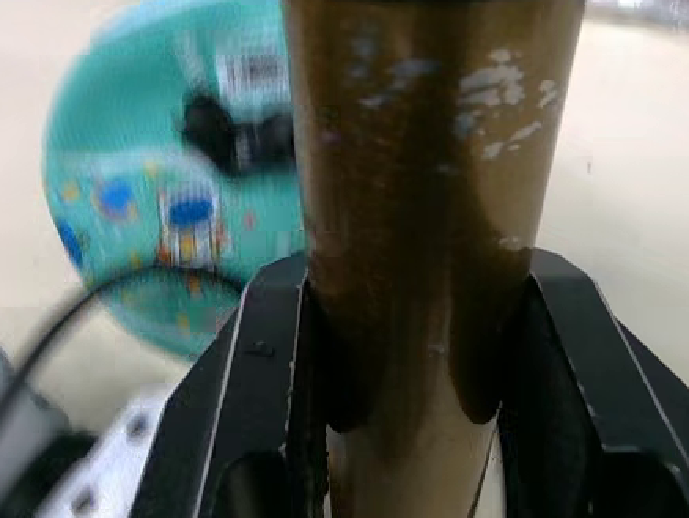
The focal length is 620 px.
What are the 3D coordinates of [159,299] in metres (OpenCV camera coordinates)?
(-0.060, 0.013, 0.198)

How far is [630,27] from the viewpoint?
47.0 centimetres

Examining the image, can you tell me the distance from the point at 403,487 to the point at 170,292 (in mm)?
126

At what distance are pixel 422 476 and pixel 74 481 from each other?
0.097 m

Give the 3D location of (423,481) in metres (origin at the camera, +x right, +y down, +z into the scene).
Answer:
(0.011, 0.031, 0.088)

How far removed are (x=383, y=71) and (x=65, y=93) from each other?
0.656 ft

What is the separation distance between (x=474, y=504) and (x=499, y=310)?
0.157 feet

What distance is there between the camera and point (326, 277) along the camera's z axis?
69 mm

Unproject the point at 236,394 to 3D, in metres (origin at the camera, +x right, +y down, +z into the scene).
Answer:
(-0.011, 0.013, 0.061)

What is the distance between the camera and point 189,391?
63mm

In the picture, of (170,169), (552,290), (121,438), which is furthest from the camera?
(170,169)

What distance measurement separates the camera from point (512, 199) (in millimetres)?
60

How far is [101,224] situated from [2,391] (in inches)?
2.35

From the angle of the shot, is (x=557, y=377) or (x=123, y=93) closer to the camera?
(x=557, y=377)

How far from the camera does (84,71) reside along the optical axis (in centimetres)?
21.3

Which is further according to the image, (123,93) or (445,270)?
(123,93)

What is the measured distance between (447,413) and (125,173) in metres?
0.163

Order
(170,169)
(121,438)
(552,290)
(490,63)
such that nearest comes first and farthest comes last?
(490,63) < (552,290) < (121,438) < (170,169)

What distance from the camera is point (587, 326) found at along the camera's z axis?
0.067 m

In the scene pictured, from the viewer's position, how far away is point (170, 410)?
0.203 ft

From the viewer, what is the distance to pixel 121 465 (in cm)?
14.5

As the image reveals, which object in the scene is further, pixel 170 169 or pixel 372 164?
pixel 170 169

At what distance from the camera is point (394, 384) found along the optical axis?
0.074 meters
